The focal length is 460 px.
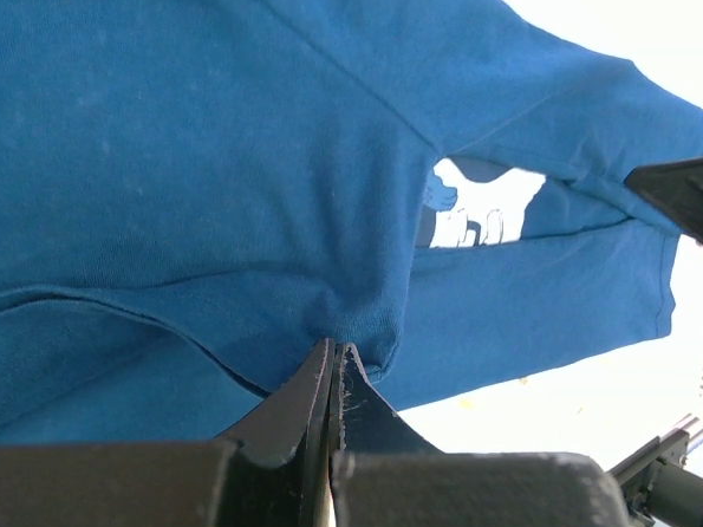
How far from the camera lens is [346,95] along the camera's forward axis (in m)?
0.196

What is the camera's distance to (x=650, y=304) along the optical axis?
41.8cm

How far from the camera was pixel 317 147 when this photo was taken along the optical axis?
195 millimetres

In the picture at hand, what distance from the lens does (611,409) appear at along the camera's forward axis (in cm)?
43.5

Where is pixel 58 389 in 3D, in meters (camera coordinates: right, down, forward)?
(-0.102, 0.044, 0.160)

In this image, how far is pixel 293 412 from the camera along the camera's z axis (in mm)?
87

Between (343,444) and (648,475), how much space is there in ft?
1.867

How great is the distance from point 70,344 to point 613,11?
373mm

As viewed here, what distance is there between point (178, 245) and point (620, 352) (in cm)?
41.2

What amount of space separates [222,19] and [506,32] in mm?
152

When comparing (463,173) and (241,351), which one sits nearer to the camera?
(241,351)

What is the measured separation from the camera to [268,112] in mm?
182

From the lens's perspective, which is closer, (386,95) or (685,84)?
(386,95)

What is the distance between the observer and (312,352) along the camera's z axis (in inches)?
5.06

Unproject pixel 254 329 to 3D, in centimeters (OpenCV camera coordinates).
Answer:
(-3.8, 2.6, 18.0)

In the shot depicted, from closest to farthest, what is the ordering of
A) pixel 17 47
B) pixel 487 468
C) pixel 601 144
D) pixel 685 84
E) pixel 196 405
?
1. pixel 487 468
2. pixel 17 47
3. pixel 196 405
4. pixel 601 144
5. pixel 685 84

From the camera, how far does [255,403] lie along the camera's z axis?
7.71 inches

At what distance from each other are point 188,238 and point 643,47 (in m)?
0.362

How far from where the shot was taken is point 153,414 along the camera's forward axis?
0.174 meters

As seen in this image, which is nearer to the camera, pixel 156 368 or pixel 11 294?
pixel 11 294

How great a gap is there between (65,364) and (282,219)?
9.5 centimetres

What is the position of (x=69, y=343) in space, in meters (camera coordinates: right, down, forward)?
(-0.097, 0.028, 0.159)

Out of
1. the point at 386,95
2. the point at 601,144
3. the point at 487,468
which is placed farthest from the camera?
the point at 601,144
